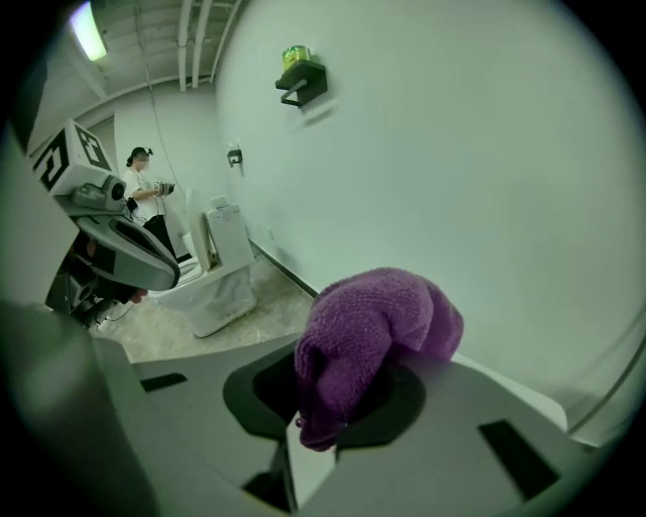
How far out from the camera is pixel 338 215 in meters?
0.55

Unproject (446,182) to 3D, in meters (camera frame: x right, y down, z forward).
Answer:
(0.256, -0.159, 0.252)

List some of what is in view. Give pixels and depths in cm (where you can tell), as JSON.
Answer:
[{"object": "cloth", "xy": [368, 332], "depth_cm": 6.1}, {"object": "person", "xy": [147, 192]}, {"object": "toilet", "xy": [218, 272], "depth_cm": 69.8}]

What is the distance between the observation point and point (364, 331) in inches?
2.42

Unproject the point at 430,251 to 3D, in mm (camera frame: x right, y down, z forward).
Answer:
(268, -15, 343)

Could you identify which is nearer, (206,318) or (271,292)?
(206,318)

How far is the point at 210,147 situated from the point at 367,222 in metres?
2.59

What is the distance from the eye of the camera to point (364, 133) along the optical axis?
33.7 centimetres

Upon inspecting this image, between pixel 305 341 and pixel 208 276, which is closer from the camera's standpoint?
pixel 305 341

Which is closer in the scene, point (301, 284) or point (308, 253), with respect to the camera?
point (308, 253)

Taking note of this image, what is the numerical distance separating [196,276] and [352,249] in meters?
0.77

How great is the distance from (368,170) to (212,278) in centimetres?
83.8

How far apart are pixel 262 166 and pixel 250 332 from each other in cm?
104.9

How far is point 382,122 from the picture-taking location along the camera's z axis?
0.952 ft

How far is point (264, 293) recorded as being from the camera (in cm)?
112.9

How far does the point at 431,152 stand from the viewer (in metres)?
0.25

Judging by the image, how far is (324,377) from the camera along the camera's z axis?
2.53 inches

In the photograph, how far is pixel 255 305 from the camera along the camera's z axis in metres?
1.02
